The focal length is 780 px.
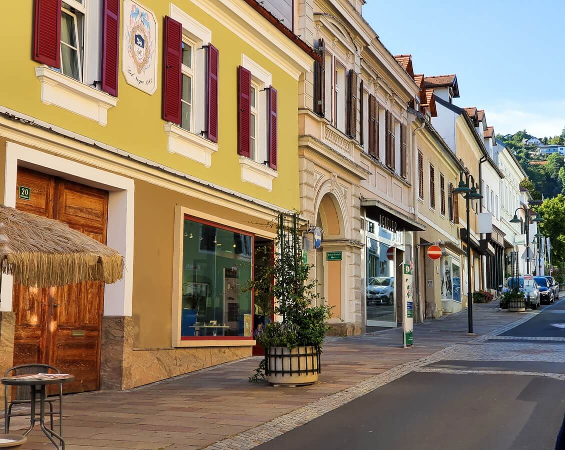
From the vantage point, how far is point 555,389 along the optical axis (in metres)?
10.8

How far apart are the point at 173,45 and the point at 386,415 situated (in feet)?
23.1

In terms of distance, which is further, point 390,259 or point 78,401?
point 390,259

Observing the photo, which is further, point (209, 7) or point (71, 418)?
point (209, 7)

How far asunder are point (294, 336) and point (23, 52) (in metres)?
5.39

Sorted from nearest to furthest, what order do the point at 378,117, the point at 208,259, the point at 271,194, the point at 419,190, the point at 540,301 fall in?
1. the point at 208,259
2. the point at 271,194
3. the point at 378,117
4. the point at 419,190
5. the point at 540,301

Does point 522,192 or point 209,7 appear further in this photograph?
point 522,192

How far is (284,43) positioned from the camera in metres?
17.1

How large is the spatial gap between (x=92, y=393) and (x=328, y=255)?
10754mm

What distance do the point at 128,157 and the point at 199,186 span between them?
2194 mm

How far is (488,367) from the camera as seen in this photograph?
13.7 meters

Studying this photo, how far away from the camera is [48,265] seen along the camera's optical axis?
21.9 ft

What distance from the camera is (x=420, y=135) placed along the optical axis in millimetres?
30047

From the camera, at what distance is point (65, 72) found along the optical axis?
10.4 m

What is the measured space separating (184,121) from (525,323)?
17.9m

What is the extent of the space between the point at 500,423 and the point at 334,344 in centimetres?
972

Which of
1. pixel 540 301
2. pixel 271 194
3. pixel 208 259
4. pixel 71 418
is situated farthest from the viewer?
pixel 540 301

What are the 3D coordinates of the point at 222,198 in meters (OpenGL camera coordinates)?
(-1.10, 0.48, -14.30)

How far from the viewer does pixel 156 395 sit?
1052cm

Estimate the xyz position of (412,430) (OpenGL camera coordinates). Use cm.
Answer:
(135, -215, -815)

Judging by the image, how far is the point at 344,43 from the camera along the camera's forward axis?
20.9m

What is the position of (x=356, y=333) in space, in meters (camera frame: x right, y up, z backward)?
(2.01, -2.94, -21.12)

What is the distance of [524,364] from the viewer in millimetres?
14023
